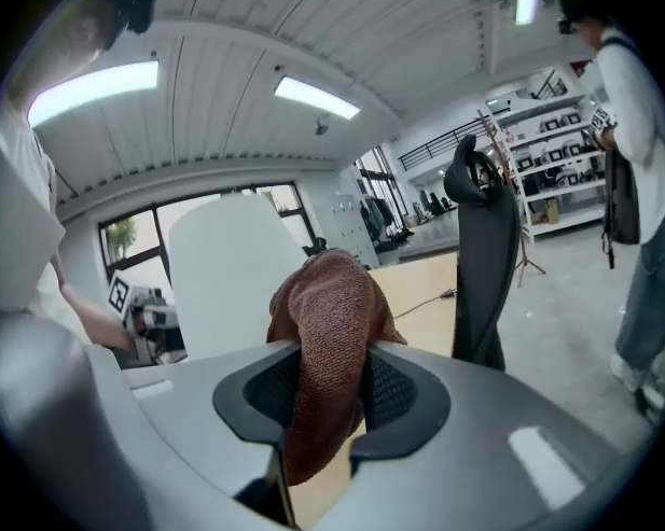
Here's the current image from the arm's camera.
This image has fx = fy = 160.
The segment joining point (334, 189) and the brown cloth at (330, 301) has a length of 13.0 ft.
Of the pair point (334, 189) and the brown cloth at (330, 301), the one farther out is point (334, 189).
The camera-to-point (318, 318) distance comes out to 0.3 ft.
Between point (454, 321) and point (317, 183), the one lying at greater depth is point (317, 183).
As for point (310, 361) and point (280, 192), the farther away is point (280, 192).
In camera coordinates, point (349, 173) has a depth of 13.5 ft.
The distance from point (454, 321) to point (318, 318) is 1.3 ft.
